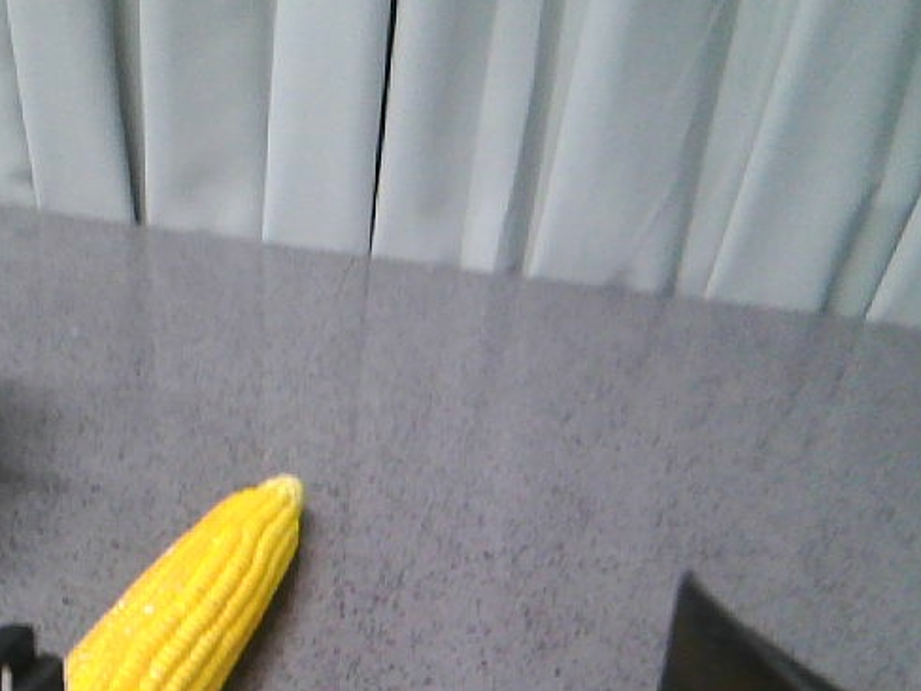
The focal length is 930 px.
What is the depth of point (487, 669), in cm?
38.9
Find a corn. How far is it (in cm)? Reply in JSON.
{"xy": [146, 673], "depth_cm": 31.5}
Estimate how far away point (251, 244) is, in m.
0.759
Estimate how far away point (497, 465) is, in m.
0.515
